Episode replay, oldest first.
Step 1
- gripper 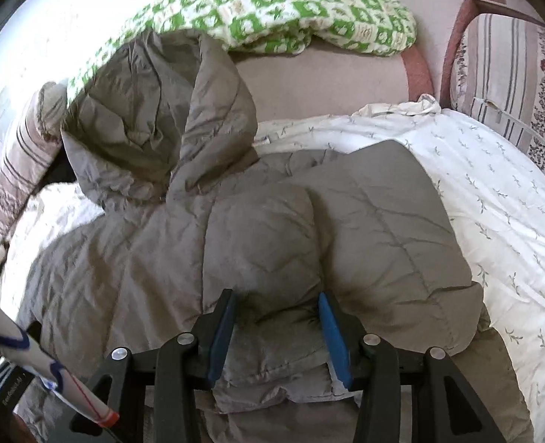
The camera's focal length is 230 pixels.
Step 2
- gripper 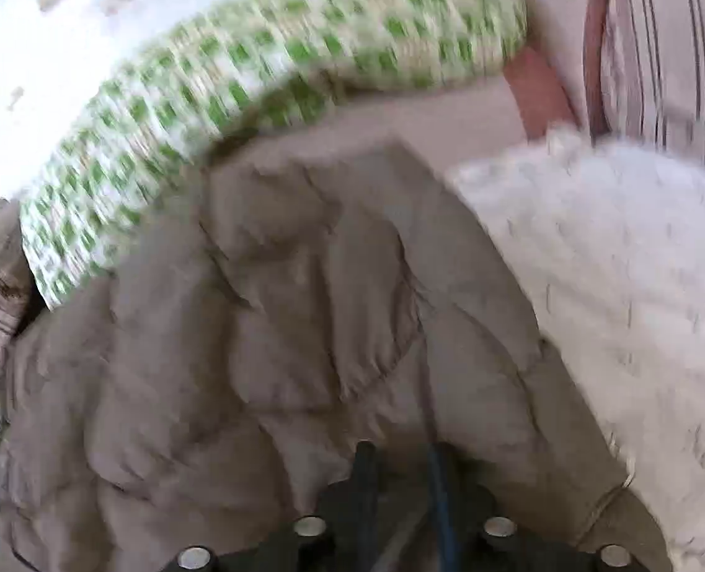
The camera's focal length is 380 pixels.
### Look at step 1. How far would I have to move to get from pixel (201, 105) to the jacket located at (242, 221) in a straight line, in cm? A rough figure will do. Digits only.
17

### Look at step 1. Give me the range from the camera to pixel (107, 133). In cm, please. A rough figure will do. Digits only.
26

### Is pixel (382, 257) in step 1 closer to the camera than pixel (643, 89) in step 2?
Yes

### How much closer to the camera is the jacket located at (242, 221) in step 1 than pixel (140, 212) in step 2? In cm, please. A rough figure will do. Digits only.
23

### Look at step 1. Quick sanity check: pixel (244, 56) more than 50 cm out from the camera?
No

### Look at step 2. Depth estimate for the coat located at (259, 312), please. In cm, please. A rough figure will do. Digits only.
17

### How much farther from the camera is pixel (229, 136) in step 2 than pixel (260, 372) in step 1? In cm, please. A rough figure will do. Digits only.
28

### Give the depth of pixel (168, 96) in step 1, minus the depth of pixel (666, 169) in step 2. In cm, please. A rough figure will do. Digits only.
-4

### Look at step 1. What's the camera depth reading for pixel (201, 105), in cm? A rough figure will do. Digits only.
23

